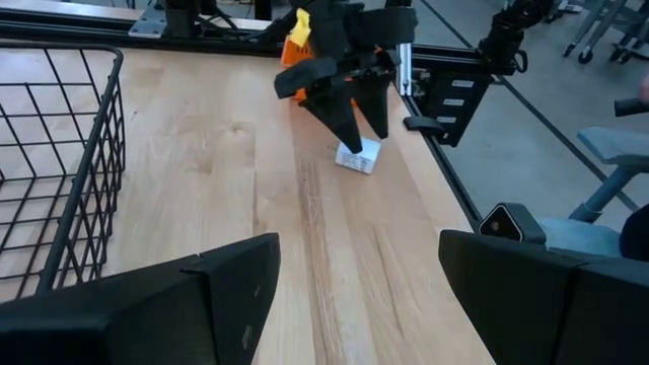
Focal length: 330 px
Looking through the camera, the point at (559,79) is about 2929 millimeters away.
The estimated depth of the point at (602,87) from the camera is 2933 millimeters.
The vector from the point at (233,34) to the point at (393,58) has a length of 341 millimeters.
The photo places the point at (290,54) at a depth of 500 millimeters.
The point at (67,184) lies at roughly 324 millimeters from the camera.
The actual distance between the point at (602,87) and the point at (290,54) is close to 3589 millimeters.
